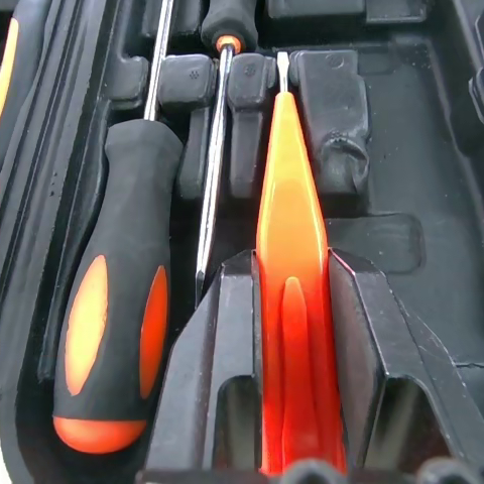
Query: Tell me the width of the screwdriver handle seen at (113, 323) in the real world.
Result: approx. 2.3 cm
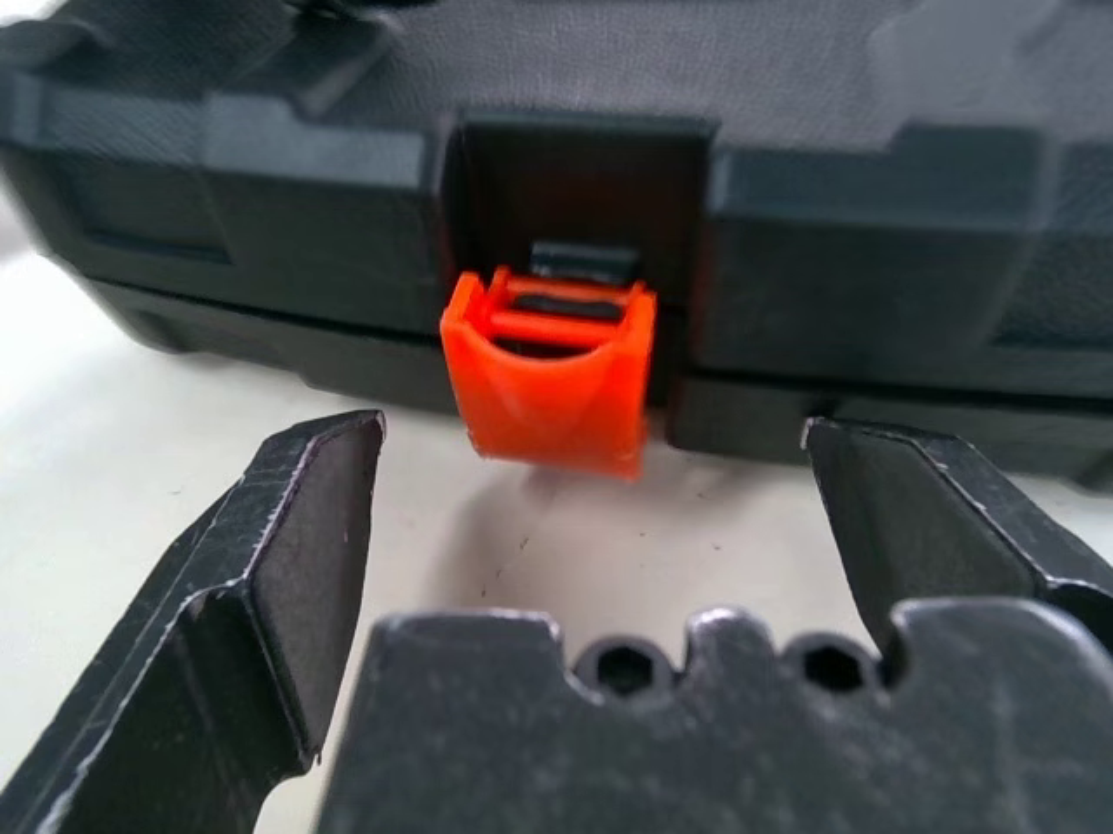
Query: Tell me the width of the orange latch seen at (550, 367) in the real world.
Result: approx. 2.6 cm
